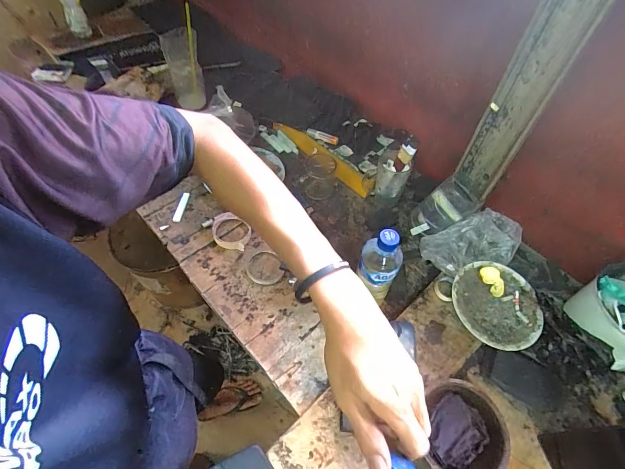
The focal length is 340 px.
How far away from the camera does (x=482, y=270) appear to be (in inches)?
26.80

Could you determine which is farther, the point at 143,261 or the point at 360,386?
the point at 143,261

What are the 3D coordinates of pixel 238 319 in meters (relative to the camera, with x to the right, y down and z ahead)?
(-0.141, 0.162, 0.645)

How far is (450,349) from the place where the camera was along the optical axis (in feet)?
2.012

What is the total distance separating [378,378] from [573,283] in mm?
662

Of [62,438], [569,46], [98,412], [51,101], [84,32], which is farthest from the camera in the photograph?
[84,32]

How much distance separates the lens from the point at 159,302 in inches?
57.05

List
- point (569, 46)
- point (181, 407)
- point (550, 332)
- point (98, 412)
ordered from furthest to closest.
point (550, 332) > point (181, 407) > point (569, 46) > point (98, 412)

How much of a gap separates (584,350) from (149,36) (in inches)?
53.62

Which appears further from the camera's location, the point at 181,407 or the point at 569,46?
the point at 181,407

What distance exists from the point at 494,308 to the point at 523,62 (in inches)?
16.85

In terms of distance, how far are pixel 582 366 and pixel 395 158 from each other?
0.517 metres

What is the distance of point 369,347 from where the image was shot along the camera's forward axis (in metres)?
0.292

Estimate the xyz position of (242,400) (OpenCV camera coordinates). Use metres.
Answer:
(-0.269, 0.639, 1.295)

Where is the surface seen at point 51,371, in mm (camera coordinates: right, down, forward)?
(-227, 119, 292)

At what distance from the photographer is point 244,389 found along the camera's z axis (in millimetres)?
1315

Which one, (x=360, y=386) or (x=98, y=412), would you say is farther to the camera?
(x=98, y=412)

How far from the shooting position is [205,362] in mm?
830

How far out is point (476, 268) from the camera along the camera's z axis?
0.683m

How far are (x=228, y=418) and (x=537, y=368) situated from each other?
1074 millimetres

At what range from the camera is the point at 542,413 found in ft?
1.881

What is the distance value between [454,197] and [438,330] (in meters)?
0.253

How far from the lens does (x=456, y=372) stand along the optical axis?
59.3 cm
